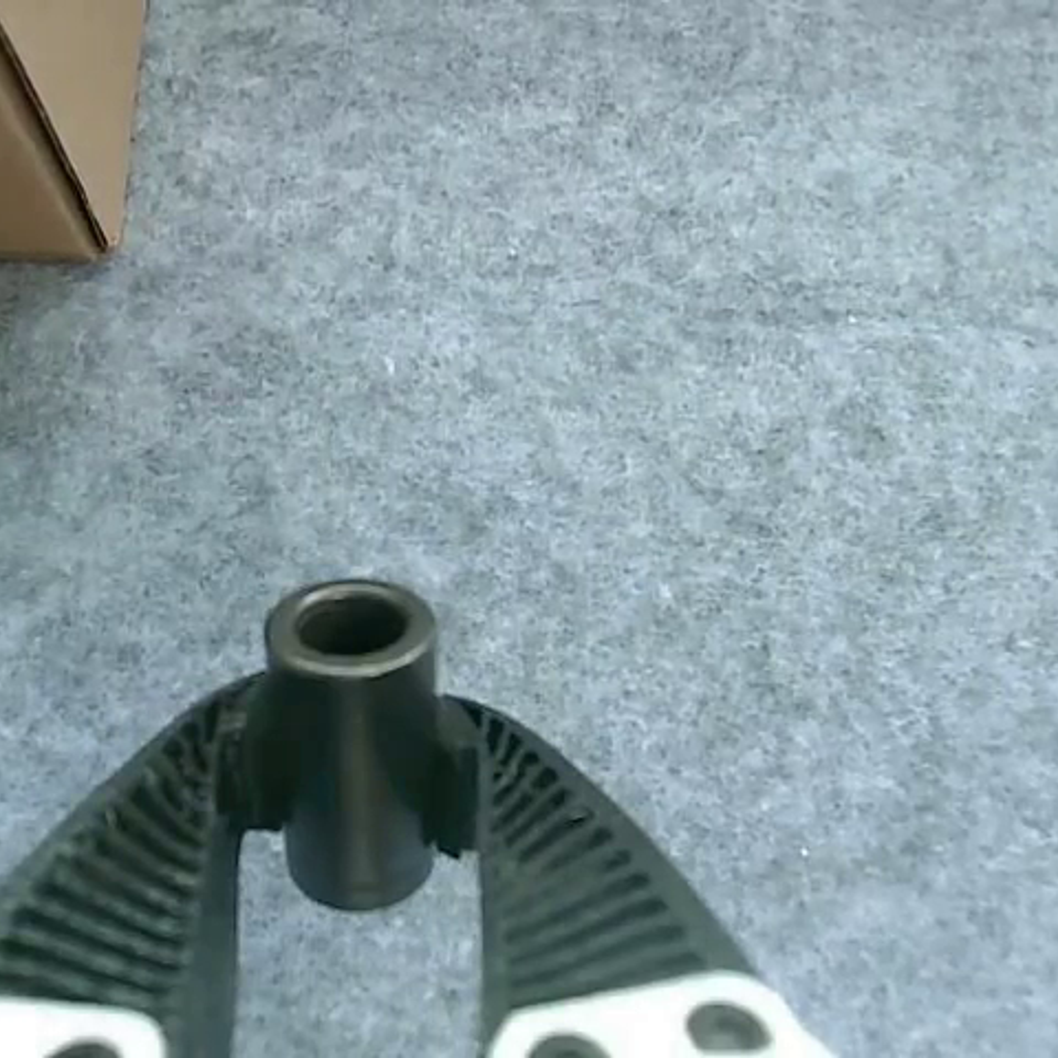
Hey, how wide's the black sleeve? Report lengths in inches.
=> About 0.9 in.
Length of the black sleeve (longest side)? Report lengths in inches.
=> Maybe 1.5 in.
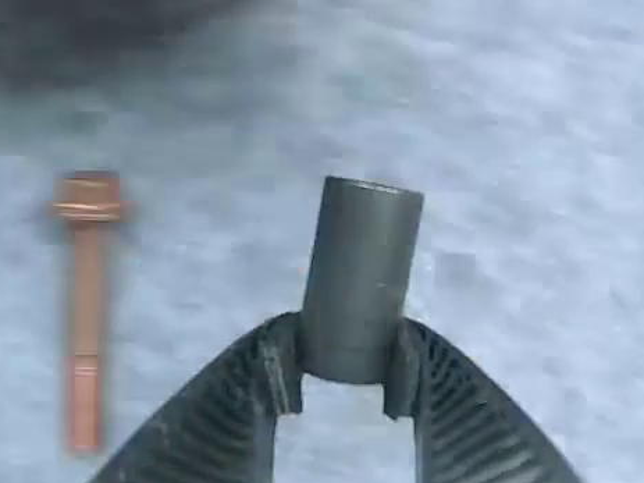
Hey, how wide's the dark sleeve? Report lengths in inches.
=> About 0.7 in.
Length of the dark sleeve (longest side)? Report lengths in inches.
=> Maybe 1.4 in.
